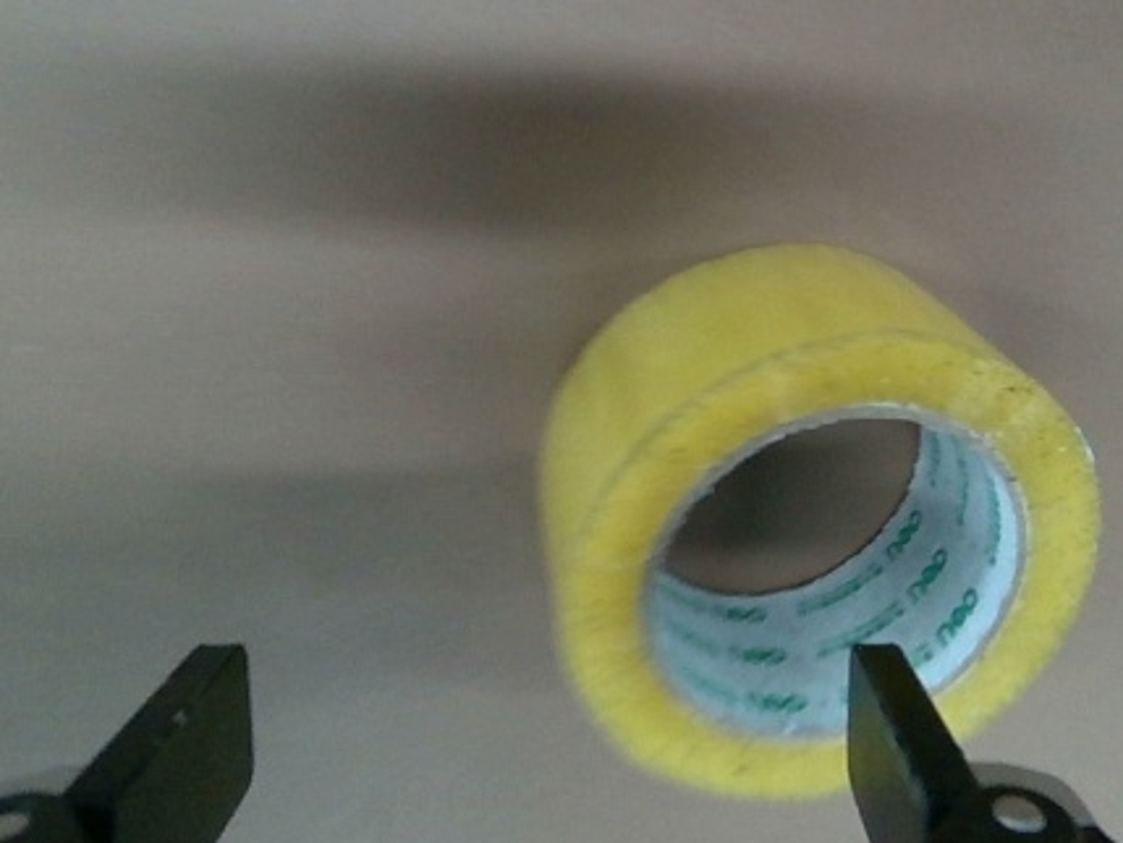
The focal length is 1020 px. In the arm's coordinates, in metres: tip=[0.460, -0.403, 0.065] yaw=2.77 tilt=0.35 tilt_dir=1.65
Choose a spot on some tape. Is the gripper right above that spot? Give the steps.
Tape: at (768, 344)
Where the gripper would land: (527, 497)
Gap right in the image ≈ 0.037 m
Gap up in the image ≈ 0.050 m
Image right, in the arm's axes = (cos(yaw), sin(yaw)) = (cos(2.77), sin(2.77)) = (-0.932, 0.363)
Image up, in the arm's axes = (-sin(yaw), cos(yaw)) = (-0.363, -0.932)
Move = gap right × image right + gap up × image up = 0.037 × (-0.932, 0.363) + 0.050 × (-0.363, -0.932) = (-0.053, -0.033) m
New position = tip + move = (0.460, -0.403) + (-0.053, -0.033) = (0.407, -0.436) m
Distance to move = √((-0.053)² + (-0.033)²) = 0.062 m
Lined up (within 0.02 m)? 0.062 ≥ 0.02, so no
